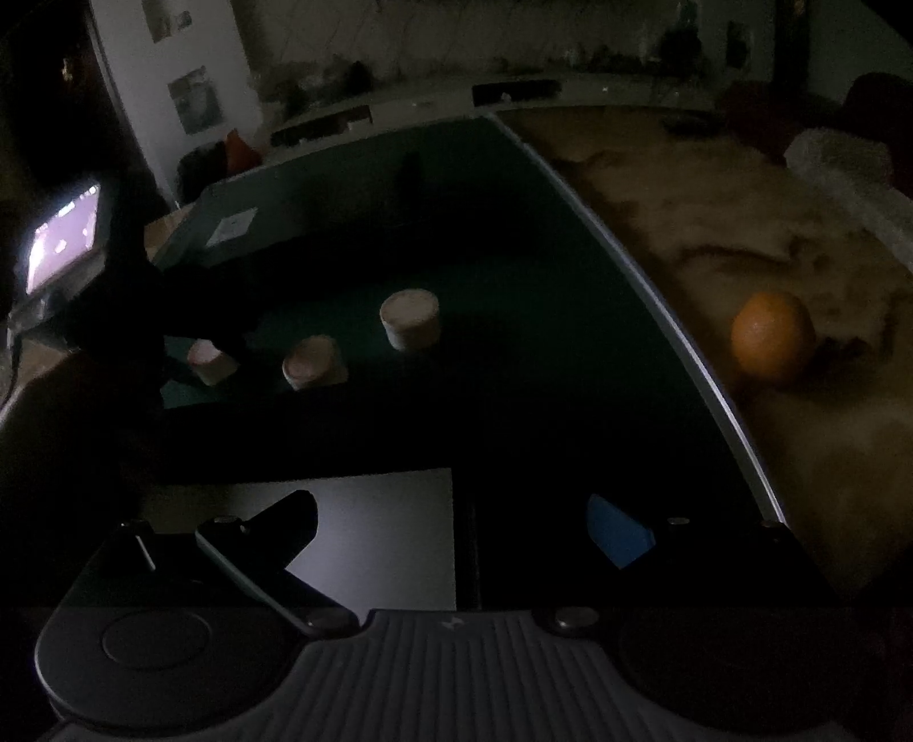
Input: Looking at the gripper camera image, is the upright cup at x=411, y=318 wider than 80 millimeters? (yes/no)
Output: no
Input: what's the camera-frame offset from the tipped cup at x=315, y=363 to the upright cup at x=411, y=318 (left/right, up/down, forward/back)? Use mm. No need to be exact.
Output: right 61, up 30, forward 15
